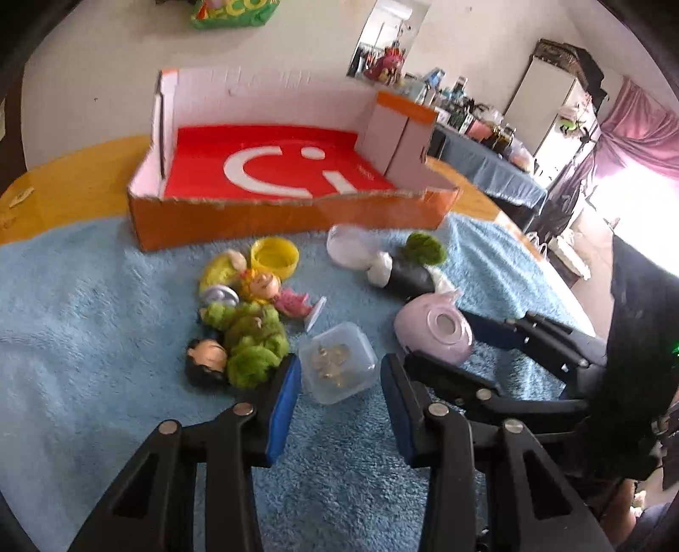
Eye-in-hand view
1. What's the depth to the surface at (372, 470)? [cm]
10.4 cm
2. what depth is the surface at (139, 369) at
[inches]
3.9 in
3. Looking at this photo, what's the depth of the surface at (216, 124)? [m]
0.249 m
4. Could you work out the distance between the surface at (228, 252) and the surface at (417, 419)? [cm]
13.2 cm
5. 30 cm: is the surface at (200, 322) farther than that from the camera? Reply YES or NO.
NO
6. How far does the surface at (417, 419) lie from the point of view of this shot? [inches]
2.9 in
